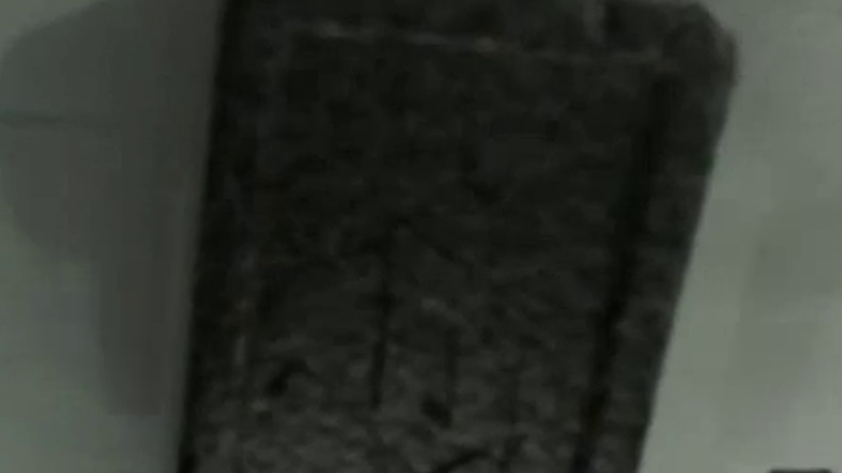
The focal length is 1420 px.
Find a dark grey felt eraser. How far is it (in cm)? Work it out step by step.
Pixel: (468, 97)
Edge pixels: (194, 331), (642, 436)
Apparent span = √((642 - 194)² + (436 - 331)²) = 460 px
Actual span ≈ 4.8 cm
Distance = focal length × actual span / apparent span = 1420 × 4.8 / 460 = 14.8 cm
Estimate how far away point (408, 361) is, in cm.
14.8
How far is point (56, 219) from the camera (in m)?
0.177
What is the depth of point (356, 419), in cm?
15.1
